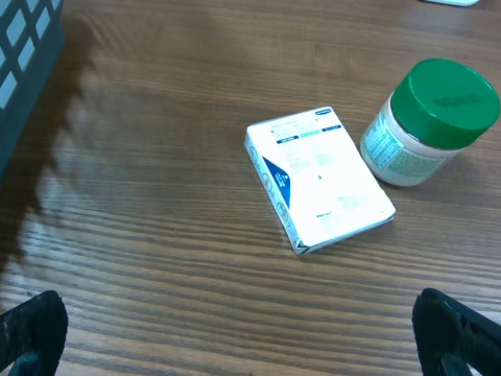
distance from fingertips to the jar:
0.201 m
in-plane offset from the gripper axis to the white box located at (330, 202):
0.065 m right, 0.046 m down
